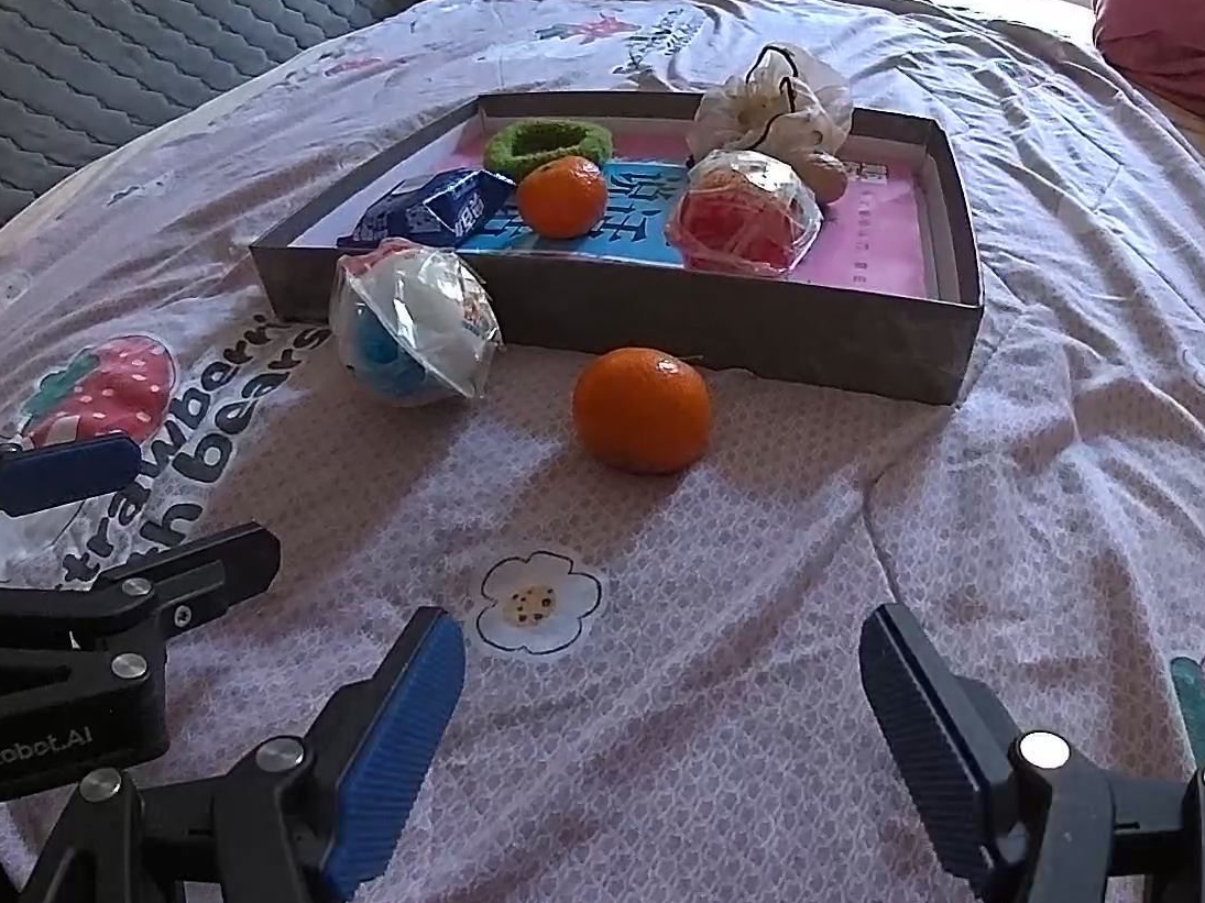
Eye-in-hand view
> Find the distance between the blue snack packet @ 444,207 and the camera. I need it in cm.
28.1 centimeters.
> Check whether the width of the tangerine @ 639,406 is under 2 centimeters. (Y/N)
N.
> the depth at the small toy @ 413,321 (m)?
0.181 meters.
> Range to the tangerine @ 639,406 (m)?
0.179 meters.
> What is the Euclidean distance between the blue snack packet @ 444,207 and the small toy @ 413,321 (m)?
0.126 meters.
